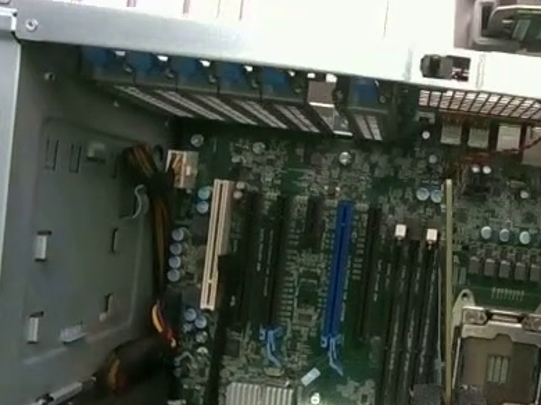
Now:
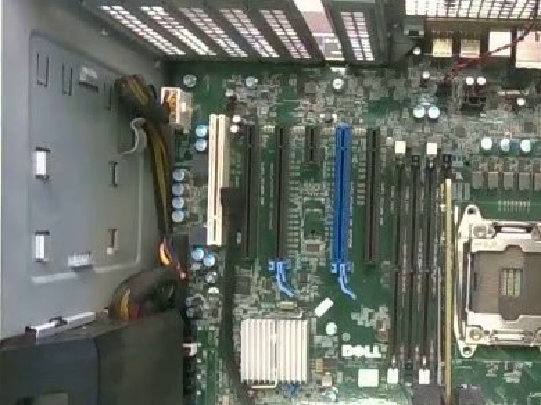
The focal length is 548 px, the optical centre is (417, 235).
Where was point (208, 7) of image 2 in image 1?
[222, 98]
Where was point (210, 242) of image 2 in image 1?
[203, 305]
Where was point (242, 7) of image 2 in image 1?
[256, 101]
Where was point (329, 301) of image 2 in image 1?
[316, 371]
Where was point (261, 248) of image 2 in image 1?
[253, 314]
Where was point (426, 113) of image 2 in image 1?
[429, 196]
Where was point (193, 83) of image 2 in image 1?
[200, 143]
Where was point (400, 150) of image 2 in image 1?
[400, 233]
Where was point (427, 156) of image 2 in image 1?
[427, 240]
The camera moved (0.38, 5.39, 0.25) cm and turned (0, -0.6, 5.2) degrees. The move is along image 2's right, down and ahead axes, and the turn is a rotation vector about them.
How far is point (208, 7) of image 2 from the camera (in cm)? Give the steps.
In image 1: (222, 98)
Lens distortion: small
Without the rotation = (222, 98) rotated by (0, 0.6, -5.2) degrees = (217, 116)
Shift in y = 116 − 7 = 109 px
Pixels from centre = 116 − 235 = -119 px
Depth = (focal length × move down − pixels from centre × move ahead) / shift = (548 × 5.39 − (-119) × 0.25) / 109 = (2953.72 − (-29.75)) / 109 = 2983.47 / 109 = 27.4 cm
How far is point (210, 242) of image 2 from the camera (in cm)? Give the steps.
In image 1: (203, 305)
Lens distortion: small
Without the rotation = (203, 305) rotated by (0, 0.6, -5.2) degrees = (217, 323)
Shift in y = 323 − 242 = 81 px
Pixels from centre = 323 − 235 = 88 px
Depth = (focal length × move down − pixels from centre × move ahead) / shift = (548 × 5.39 − 88 × 0.25) / 81 = (2953.72 − 22) / 81 = 2931.72 / 81 = 36.2 cm
